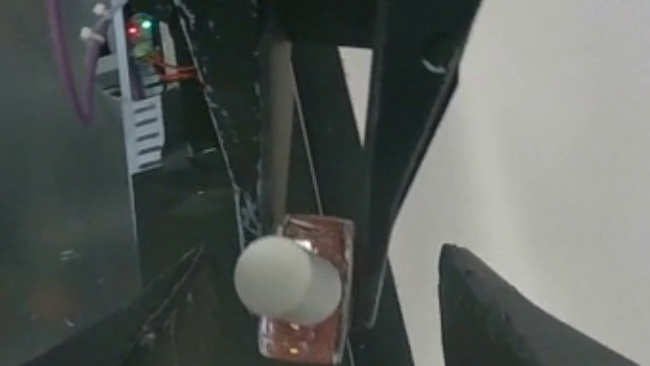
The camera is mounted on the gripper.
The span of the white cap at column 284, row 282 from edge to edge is 1.5 cm.
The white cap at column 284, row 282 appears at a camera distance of 14.3 cm.
